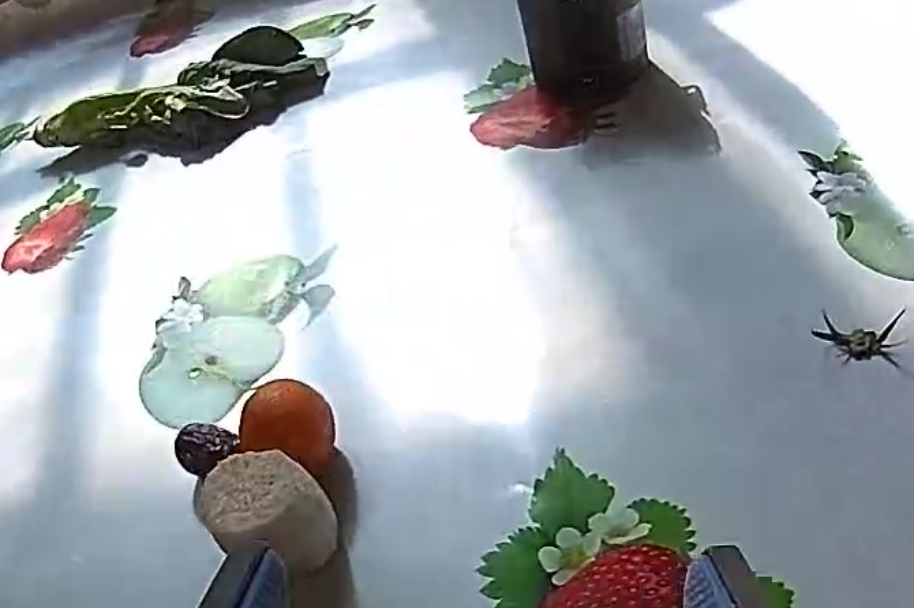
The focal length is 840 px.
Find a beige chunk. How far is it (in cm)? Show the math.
Position in the image: (255, 496)
Edges: (224, 461), (314, 569)
Size in pixels = sqrt((314 - 224)**2 + (569 - 461)**2) = 141 px
Real size ~ 3.9 cm
Distance = focal length * real size / size in pixels = 840 * 3.9 / 141 = 23.2 cm
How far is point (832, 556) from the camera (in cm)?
19.7
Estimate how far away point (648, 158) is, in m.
0.33
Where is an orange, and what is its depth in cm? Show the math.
Position in the image: (285, 417)
Edges: (243, 406), (335, 436)
Size in pixels = sqrt((335 - 243)**2 + (436 - 406)**2) = 97 px
Real size ~ 2.9 cm
Distance = focal length * real size / size in pixels = 840 * 2.9 / 97 = 25.1 cm
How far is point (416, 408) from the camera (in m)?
0.27
